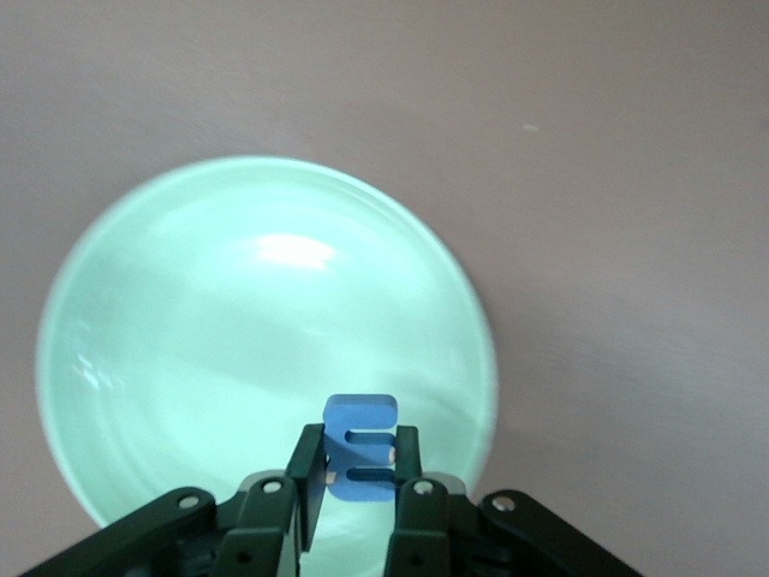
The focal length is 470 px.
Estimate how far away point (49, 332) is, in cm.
20.2
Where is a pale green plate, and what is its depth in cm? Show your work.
Pixel: (252, 287)
Edge pixels: (37, 354), (481, 308)
Span in the image = √((481 - 37)² + (354 - 308)²) = 446 px
Physical span ≈ 19.4 cm
Distance = focal length · physical span / span in the image = 470 · 19.4 / 446 = 20.4 cm
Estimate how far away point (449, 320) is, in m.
0.210
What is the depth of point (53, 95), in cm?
21.9
